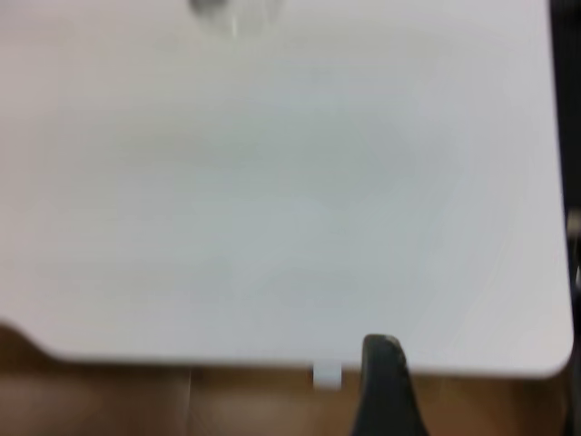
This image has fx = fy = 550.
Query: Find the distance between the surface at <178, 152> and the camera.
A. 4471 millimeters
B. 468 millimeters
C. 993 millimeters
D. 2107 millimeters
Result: B.
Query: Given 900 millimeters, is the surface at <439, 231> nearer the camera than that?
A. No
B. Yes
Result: B.
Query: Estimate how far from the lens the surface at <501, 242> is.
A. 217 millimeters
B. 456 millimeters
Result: B.
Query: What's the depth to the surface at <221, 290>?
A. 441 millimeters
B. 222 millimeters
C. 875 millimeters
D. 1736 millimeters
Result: A.
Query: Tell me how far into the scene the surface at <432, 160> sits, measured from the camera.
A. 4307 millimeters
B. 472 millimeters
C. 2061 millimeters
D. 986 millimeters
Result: B.
